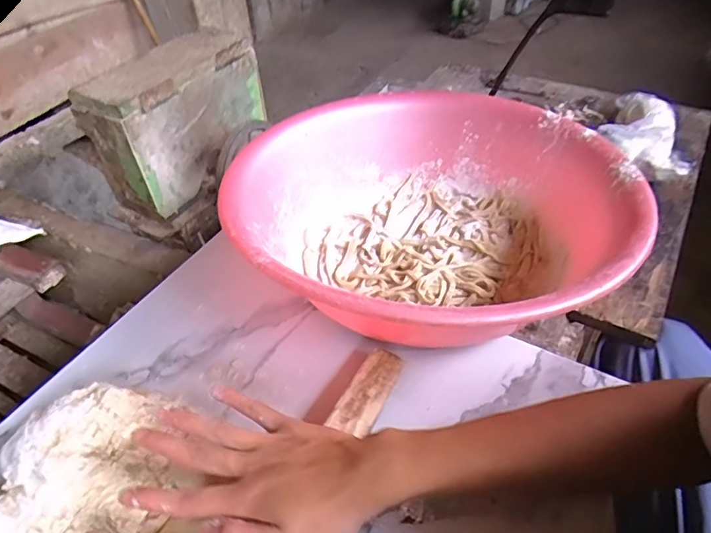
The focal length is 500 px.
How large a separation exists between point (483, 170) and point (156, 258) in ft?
2.05

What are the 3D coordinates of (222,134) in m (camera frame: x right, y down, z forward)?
(-0.271, -0.270, 1.010)

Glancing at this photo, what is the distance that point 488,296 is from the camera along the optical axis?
0.51 meters

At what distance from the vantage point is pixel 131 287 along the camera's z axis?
100.6 cm

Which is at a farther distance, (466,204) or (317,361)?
(466,204)

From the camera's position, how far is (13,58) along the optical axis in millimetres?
1380

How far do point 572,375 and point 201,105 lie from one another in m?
0.81

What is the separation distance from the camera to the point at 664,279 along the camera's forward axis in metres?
0.55

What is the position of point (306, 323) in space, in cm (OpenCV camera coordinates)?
(-5.1, 5.9, 51.5)

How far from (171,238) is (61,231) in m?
0.25

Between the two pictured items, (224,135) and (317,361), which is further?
(224,135)

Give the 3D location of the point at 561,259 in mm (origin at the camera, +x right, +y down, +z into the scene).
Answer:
(228, -8, 551)

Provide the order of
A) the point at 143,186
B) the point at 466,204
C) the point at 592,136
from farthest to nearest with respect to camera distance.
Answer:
the point at 143,186, the point at 466,204, the point at 592,136

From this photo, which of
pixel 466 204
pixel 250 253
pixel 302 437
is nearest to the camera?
pixel 302 437

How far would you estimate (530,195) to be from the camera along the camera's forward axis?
0.61m

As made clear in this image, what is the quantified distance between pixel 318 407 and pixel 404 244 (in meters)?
0.22

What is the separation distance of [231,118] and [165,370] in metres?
0.68

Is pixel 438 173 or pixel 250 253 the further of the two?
pixel 438 173

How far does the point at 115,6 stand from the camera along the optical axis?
162.0cm

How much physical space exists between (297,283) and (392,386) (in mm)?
132

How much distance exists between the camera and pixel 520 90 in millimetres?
886

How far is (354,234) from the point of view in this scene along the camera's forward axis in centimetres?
61.5

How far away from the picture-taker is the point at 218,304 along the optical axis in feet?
1.81
